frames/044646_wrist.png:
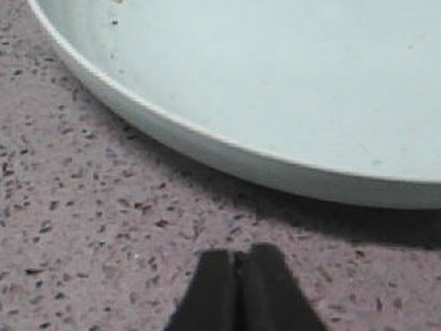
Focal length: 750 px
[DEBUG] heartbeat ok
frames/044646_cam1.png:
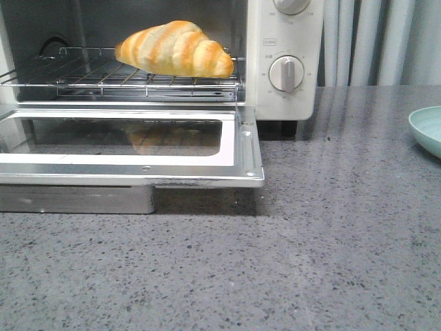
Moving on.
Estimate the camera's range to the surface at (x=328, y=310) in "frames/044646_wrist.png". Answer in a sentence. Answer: I'd say 167 mm.
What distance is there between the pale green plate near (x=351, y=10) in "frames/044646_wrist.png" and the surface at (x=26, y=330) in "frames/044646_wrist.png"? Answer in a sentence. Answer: I'd say 154 mm.
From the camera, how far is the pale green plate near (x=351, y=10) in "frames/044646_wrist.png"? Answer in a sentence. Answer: The depth is 254 mm.
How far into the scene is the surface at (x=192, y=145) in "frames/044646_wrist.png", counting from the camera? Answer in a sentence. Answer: That's 172 mm.
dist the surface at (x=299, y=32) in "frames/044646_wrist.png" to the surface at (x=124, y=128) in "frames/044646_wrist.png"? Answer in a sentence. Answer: That's roughly 71 mm.
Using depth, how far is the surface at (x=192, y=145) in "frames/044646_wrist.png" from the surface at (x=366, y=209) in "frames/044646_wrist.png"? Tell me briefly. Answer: approx 49 mm
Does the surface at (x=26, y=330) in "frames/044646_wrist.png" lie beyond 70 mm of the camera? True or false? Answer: True
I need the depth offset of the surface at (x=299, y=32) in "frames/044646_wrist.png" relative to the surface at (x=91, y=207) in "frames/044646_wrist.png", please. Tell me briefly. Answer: Roughly 58 mm farther from the camera.
